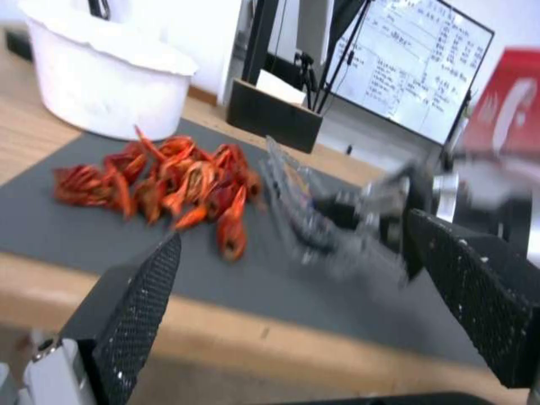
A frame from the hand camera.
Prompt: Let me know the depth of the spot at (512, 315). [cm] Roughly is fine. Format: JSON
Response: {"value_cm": 7}

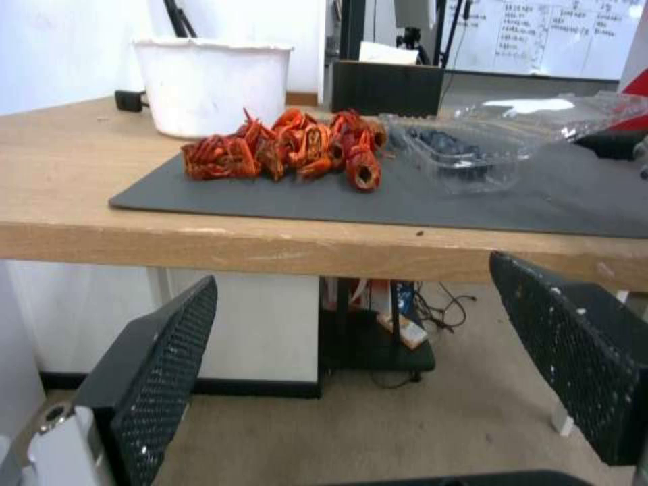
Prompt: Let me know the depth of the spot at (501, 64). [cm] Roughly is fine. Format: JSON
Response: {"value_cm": 261}

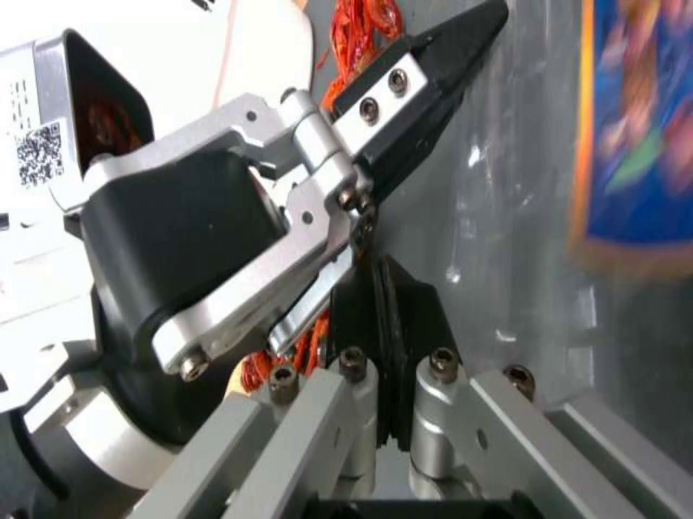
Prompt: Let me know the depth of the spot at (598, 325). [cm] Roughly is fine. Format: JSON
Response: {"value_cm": 10}

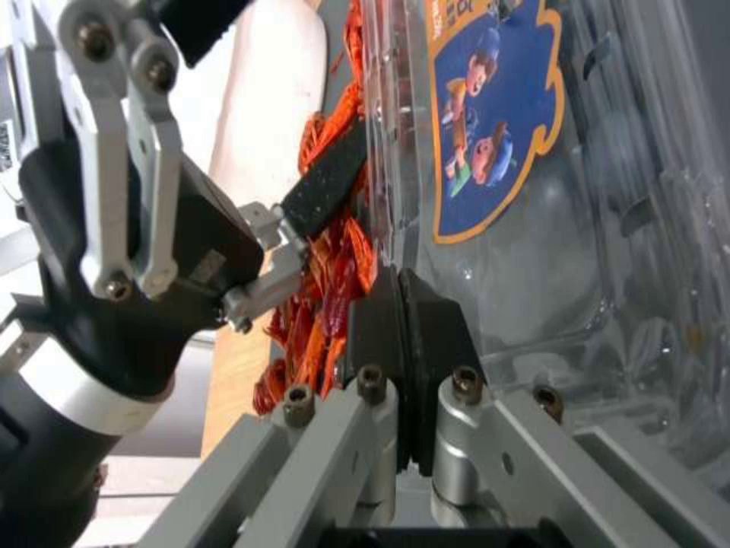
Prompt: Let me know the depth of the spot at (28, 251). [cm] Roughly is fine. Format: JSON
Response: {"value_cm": 11}

